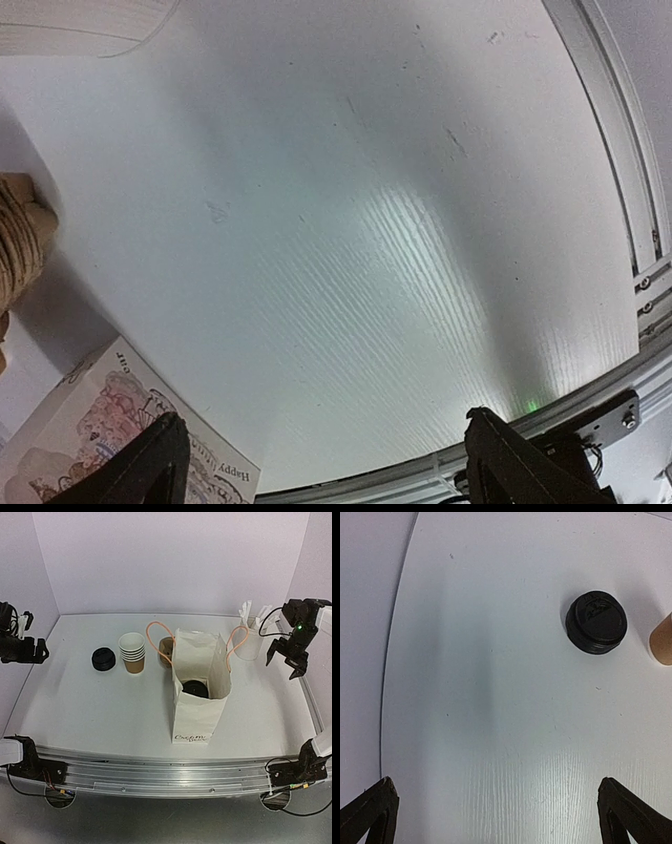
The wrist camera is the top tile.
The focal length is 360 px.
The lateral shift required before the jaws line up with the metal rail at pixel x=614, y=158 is 0.194 m right.
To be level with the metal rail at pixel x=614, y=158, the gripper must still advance 0.130 m.
